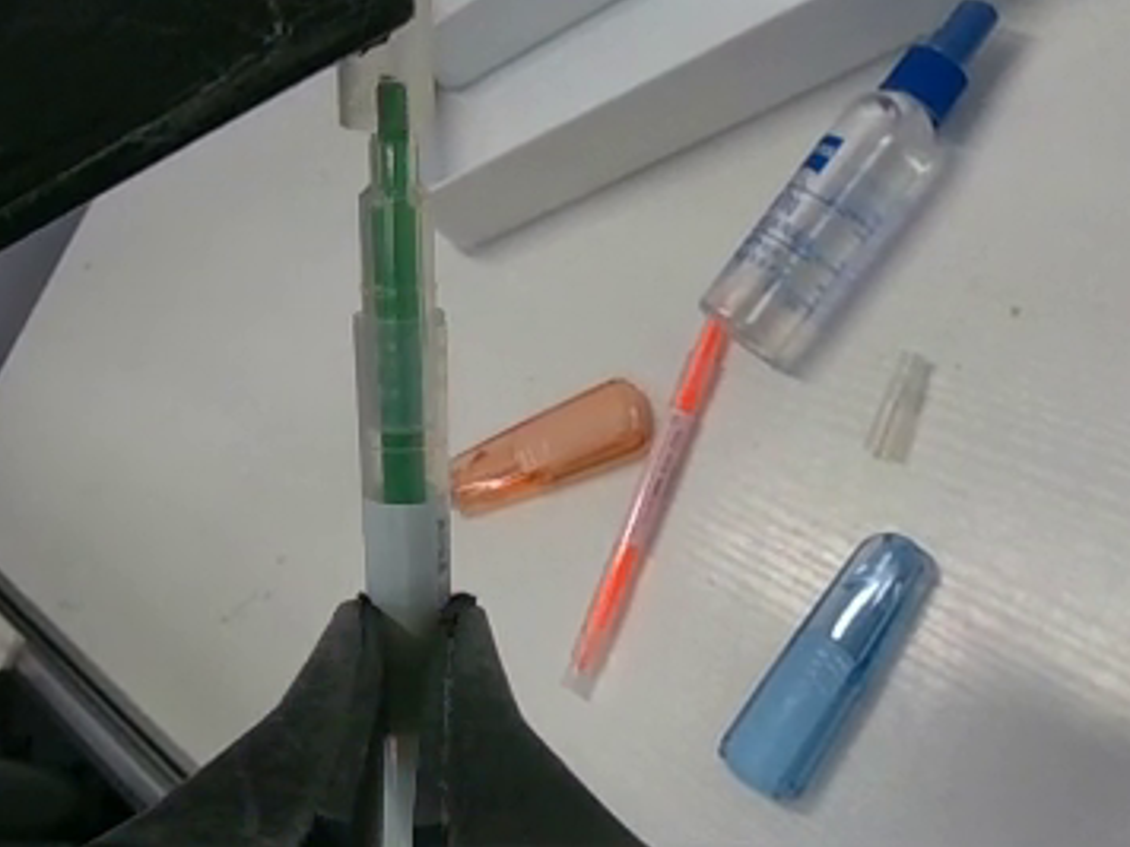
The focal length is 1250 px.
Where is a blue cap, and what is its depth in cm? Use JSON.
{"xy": [925, 74], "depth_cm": 38.5}
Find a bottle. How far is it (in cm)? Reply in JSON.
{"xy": [868, 176], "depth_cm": 38.8}
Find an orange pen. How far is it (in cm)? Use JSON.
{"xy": [699, 375], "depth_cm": 42.1}
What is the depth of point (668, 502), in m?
0.418
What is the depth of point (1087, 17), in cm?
38.5
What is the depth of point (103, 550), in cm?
58.9
